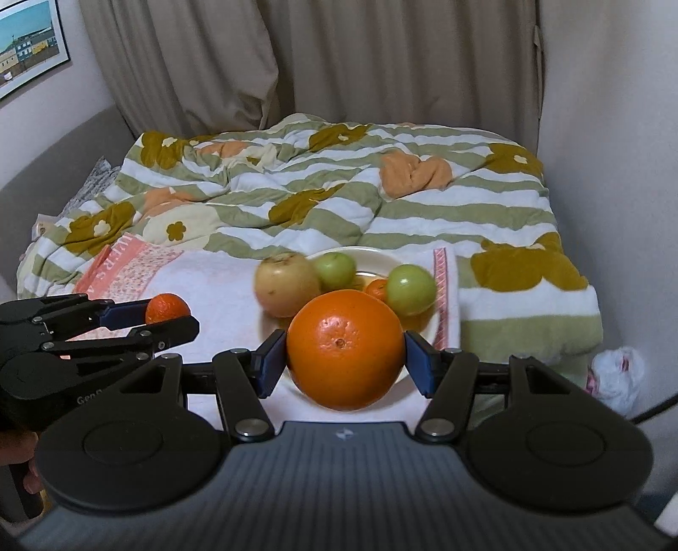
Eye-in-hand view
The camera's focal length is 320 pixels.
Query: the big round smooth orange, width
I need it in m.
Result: ~0.049 meters.
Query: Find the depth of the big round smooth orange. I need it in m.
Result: ~0.118 meters.
